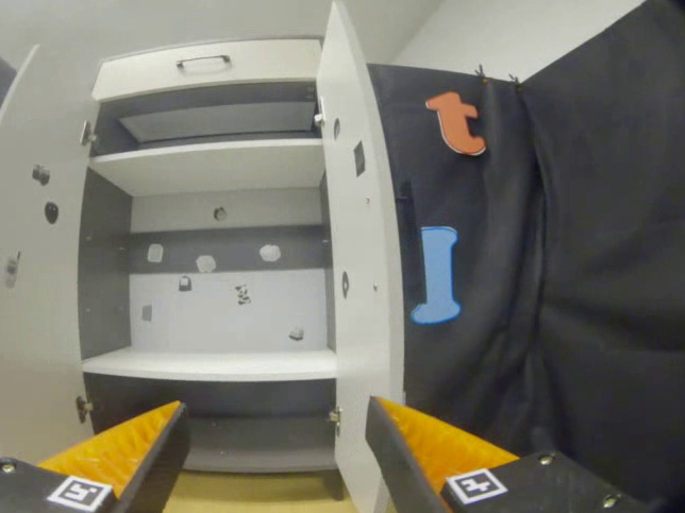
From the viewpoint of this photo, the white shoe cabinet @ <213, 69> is 53.2 cm away.
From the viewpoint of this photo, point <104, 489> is 5.6 cm away.
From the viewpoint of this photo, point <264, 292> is 77.7 cm away.
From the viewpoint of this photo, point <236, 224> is 78.3 cm away.
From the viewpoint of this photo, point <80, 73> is 41.2 cm away.
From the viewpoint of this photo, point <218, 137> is 76.9 cm away.
